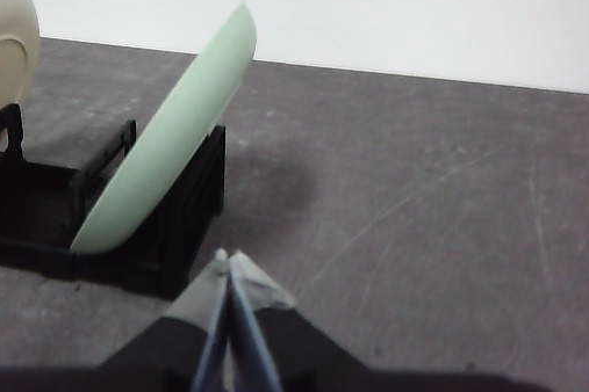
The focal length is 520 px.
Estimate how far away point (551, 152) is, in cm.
56.4
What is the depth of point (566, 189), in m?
0.50
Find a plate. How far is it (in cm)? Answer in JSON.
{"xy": [199, 99], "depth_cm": 27.2}
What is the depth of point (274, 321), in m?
0.09
